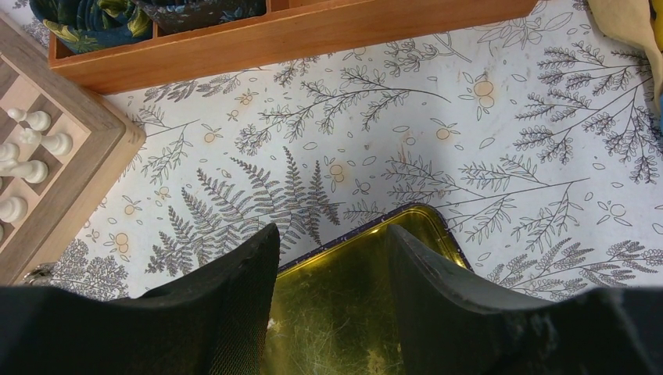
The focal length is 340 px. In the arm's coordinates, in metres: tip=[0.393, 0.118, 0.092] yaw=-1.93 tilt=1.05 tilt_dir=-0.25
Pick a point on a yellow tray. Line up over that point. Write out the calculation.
Yellow tray: pixel (353, 312)
Spot straight below the gripper: (355, 238)
Gap right in the image ~ -0.004 m
Gap up in the image ~ -0.050 m
Image right, in the arm's axes = (cos(yaw), sin(yaw)) = (cos(-1.93), sin(-1.93)) = (-0.352, -0.936)
Image up, in the arm's axes = (-sin(yaw), cos(yaw)) = (0.936, -0.352)
Move = gap right * image right + gap up * image up = -0.004 * (-0.352, -0.936) + (-0.050) * (0.936, -0.352) = (-0.045, 0.021) m
Target = tip + move = (0.393, 0.118) + (-0.045, 0.021) = (0.348, 0.139) m
Distance to move = sqrt((-0.045)**2 + 0.021**2) = 0.050 m
Lined up to begin with (within 0.02 m)? 0.050 >= 0.02, so no
